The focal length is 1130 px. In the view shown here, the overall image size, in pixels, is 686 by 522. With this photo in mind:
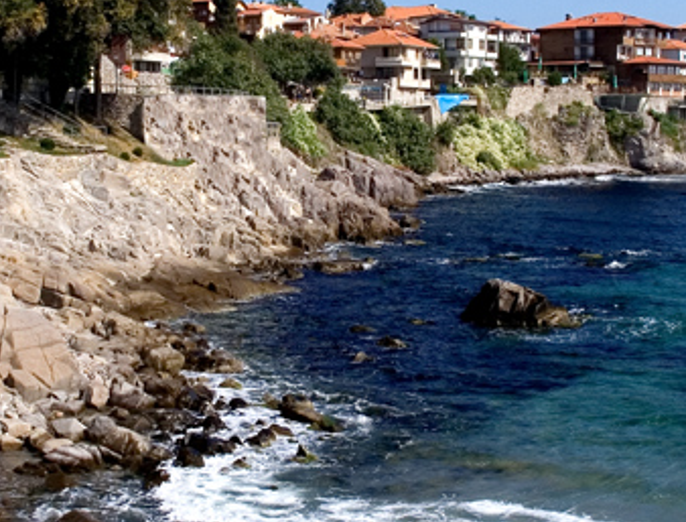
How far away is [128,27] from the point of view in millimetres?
48309

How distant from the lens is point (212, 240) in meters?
49.2

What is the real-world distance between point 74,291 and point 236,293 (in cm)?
770

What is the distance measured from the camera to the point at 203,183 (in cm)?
5427

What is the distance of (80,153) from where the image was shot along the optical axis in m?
47.9

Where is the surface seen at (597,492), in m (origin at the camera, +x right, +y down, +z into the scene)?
(5.42, 4.92, 24.59)

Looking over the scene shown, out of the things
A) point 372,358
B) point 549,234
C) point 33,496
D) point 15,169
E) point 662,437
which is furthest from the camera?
point 549,234

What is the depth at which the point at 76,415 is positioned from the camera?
2722 centimetres

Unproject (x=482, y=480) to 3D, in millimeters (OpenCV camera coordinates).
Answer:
(3019, 4769, 25026)

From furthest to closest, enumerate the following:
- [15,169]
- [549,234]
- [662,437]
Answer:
1. [549,234]
2. [15,169]
3. [662,437]

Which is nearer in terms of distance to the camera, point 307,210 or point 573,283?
point 573,283

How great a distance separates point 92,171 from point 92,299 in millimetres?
12102

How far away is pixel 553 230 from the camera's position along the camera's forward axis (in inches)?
2575

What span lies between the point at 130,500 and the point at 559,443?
10511 millimetres

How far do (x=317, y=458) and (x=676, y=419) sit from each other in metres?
9.93

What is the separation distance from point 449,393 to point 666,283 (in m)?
21.7

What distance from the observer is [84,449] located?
2469 cm

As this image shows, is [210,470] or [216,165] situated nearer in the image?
[210,470]

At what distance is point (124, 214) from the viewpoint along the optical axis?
151 feet

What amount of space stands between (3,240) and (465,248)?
25.1 metres

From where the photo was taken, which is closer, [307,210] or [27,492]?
[27,492]

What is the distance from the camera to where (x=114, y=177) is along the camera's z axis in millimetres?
48062

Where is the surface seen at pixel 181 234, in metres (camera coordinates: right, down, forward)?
(-6.92, -1.13, 48.17)
